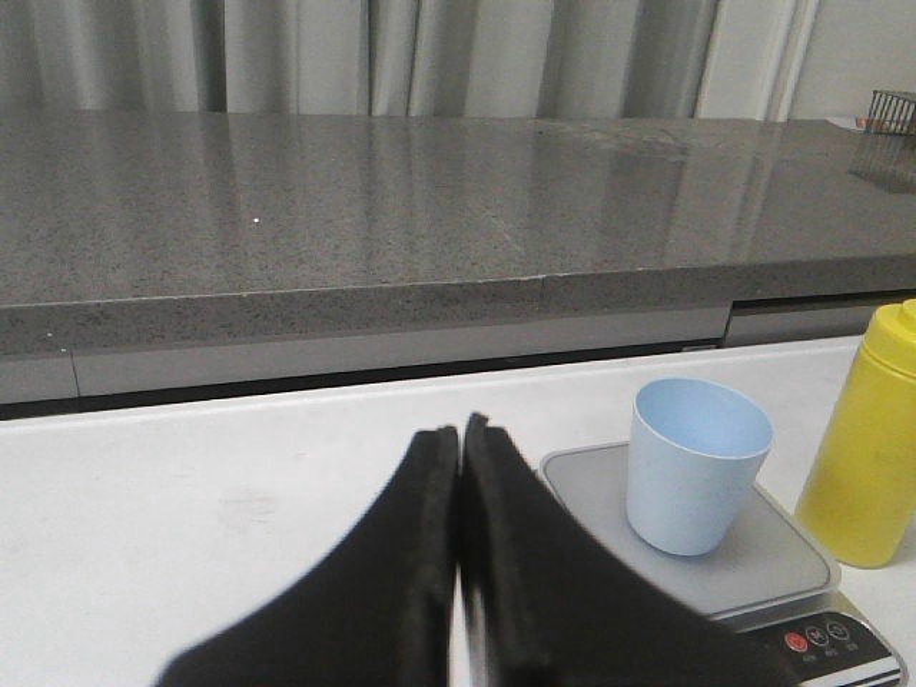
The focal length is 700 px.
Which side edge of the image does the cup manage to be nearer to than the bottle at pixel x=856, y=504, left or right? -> left
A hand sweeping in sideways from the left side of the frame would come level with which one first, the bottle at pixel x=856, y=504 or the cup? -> the cup
